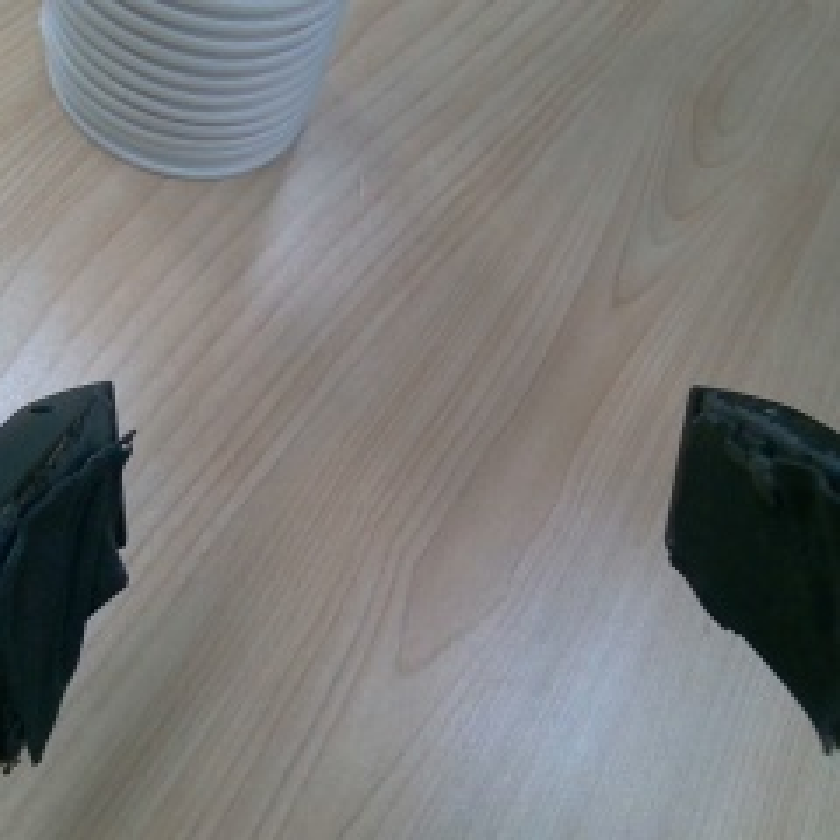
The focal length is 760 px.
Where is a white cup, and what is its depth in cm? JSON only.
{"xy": [183, 78], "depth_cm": 17.0}
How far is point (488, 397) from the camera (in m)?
0.201
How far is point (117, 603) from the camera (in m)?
0.157
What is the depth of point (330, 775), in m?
0.157
